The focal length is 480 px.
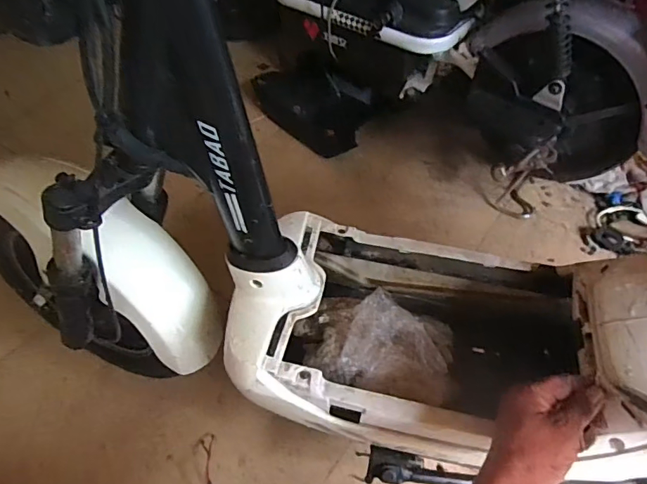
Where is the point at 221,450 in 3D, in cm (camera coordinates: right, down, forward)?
(-16.5, 34.0, 77.2)

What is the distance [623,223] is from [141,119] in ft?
3.525

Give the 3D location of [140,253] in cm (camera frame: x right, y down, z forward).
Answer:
(-23.1, 1.5, 60.1)

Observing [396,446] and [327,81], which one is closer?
[396,446]

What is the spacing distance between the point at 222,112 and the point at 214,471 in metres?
0.592

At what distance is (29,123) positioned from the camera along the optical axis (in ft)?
4.682

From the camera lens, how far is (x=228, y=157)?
1.372ft

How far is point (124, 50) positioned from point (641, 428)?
56.0 centimetres

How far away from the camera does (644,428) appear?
452 mm

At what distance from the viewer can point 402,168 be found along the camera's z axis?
47.85 inches

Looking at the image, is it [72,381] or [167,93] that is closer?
[167,93]

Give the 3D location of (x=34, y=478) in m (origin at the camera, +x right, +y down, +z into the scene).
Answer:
(-0.458, 0.374, 0.749)

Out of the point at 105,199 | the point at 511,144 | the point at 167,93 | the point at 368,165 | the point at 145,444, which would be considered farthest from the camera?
the point at 368,165

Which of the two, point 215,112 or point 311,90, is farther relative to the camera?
point 311,90

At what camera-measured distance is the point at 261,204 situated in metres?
0.468

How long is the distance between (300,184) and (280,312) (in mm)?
616

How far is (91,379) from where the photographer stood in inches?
33.39

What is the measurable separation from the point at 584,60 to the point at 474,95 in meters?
0.209

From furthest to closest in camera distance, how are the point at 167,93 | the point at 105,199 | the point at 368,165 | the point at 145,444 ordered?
the point at 368,165 > the point at 145,444 > the point at 105,199 > the point at 167,93

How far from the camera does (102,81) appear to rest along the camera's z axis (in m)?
0.363

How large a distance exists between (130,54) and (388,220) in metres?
0.802

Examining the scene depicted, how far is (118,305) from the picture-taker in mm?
584

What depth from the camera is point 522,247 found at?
107.0 cm
